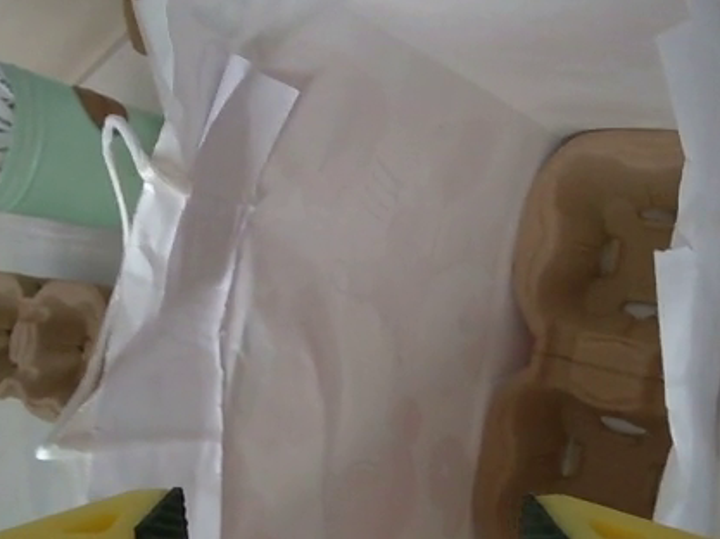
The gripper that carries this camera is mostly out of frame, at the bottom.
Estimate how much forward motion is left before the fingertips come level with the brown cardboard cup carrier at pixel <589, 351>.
Approx. 21.3 cm
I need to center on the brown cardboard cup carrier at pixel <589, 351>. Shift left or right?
Right
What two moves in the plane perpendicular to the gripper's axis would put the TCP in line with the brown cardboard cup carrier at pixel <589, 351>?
Right 11.7 cm / down 10.8 cm
